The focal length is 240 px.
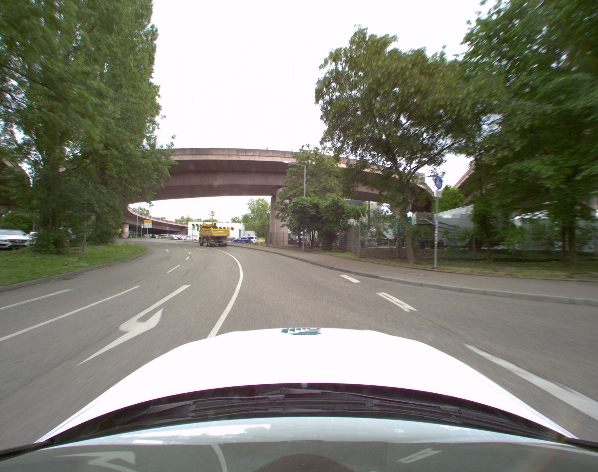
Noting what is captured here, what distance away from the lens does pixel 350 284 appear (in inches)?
301

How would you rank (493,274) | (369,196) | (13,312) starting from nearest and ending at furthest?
1. (13,312)
2. (493,274)
3. (369,196)

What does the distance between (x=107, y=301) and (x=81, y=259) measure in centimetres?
1032

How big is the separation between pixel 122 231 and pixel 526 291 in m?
28.2

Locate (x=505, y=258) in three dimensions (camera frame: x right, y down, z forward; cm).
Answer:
(1353, 147, 1587)

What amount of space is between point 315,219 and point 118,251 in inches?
700

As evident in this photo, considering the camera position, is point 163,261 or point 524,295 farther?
point 163,261

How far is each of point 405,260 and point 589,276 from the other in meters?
7.57

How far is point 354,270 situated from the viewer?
981cm

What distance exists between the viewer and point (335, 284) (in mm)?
7736

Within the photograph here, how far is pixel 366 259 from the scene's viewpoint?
1472 centimetres

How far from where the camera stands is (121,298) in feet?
20.8

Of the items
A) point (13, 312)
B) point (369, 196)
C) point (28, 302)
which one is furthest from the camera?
point (369, 196)

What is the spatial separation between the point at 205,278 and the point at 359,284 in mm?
5780

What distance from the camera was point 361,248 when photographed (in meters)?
19.3

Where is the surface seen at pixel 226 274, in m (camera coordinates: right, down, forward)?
(-3.10, 1.59, 10.22)

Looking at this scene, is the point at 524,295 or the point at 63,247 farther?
the point at 63,247

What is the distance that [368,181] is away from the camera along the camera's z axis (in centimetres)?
1816

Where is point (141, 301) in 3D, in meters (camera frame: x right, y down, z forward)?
(-3.89, 1.60, 5.94)

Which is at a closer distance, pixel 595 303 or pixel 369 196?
pixel 595 303

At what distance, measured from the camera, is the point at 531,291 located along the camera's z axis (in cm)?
597

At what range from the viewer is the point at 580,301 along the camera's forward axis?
17.4 ft

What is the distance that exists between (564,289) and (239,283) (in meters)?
8.93
